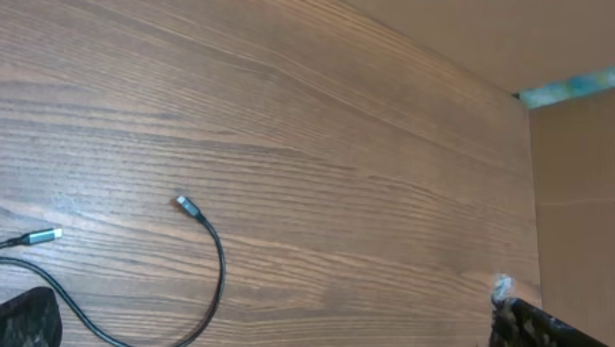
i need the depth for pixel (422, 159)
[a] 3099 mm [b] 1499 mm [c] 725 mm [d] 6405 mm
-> c
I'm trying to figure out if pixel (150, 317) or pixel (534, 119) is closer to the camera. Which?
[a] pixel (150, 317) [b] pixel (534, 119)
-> a
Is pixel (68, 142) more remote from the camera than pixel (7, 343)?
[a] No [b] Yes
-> b
